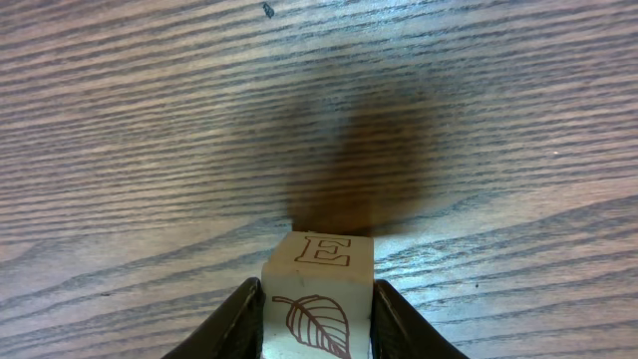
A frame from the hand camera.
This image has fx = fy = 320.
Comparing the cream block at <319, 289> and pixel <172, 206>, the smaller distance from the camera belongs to the cream block at <319, 289>.
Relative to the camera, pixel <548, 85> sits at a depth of 9.2cm.
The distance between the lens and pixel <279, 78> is 10.3cm.
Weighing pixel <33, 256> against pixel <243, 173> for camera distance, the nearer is pixel <243, 173>.
